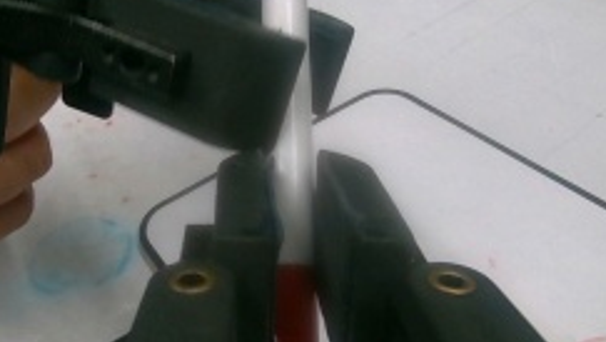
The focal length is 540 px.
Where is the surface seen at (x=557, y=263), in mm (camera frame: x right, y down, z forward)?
(95, 35, 213)

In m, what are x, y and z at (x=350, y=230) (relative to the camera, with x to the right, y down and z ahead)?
(0.006, 0.008, 0.076)

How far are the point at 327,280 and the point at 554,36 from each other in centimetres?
30.7

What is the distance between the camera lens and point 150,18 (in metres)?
0.100

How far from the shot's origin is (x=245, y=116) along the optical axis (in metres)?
0.101

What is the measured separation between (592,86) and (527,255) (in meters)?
0.128

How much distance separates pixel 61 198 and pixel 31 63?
0.577ft

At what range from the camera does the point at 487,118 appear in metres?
0.285

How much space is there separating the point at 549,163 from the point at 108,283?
0.203 m

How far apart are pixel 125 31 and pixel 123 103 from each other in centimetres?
1.4

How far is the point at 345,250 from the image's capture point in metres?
0.076

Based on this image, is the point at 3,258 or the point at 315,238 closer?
the point at 315,238

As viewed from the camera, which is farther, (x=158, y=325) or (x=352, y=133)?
(x=352, y=133)

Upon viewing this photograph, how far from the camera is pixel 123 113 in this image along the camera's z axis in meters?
0.314

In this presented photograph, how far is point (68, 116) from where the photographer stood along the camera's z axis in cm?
31.8

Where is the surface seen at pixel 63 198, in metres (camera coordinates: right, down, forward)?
(-0.122, 0.014, 0.265)

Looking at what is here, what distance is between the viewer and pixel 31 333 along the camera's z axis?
20.6cm

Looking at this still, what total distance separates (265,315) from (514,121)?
0.783 ft

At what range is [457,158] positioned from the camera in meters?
0.261

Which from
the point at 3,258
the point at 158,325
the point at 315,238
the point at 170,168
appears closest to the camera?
the point at 158,325

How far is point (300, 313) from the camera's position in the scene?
0.087 meters

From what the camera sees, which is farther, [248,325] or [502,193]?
[502,193]

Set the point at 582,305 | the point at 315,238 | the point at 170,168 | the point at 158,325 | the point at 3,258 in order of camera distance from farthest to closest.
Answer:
1. the point at 170,168
2. the point at 3,258
3. the point at 582,305
4. the point at 315,238
5. the point at 158,325
